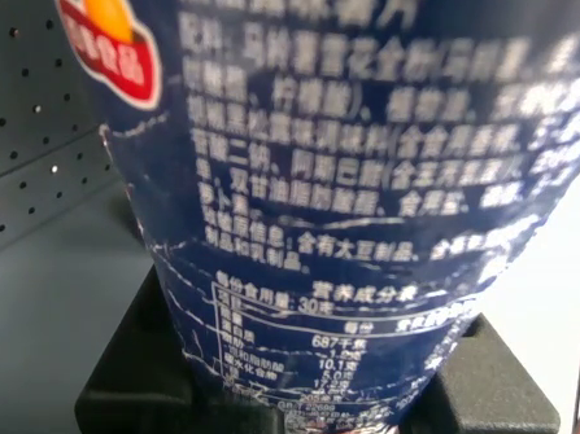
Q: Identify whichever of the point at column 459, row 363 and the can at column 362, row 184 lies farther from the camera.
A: point at column 459, row 363
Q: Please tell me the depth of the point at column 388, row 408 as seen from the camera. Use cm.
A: 6.9
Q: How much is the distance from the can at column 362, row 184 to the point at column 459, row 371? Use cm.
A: 5.2
